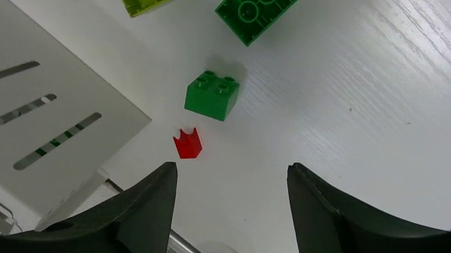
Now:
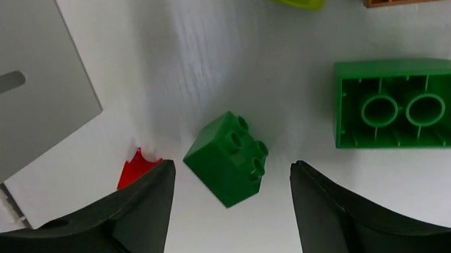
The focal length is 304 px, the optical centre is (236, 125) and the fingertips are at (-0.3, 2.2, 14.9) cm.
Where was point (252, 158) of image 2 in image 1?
[217, 85]
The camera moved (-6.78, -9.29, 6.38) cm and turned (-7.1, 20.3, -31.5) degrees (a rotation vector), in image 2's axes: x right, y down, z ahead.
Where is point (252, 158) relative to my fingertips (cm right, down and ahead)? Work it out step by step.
In image 1: (217, 85)
Lens distortion: small
Without the rotation = (217, 85) rotated by (7.1, -20.3, 31.5) degrees = (144, 7)
Parallax in y = 7 - 158 = -151 px
Pixels from centre = 7 - 125 = -118 px
Depth = (focal length · move down - pixels from centre · move ahead) / parallax = (304 · (-9.29) - (-118) · 6.38) / (-151) = (-2824.16 - (-752.84)) / (-151) = -2071.32 / (-151) = 13.7 cm
Right of the camera = (x - centre x) · depth / focal length = (252 - 236) · 13.7 / 304 = 0.7 cm
Down from the camera = (y - centre y) · depth / focal length = (158 - 125) · 13.7 / 304 = 1.5 cm
Offset = (right, down, depth) - fingertips = (0.7, 1.5, 13.7) - (-0.3, 2.2, 14.9) = (1.0, -0.7, -1.2) cm
Would the fingertips close on that exact spot? maybe
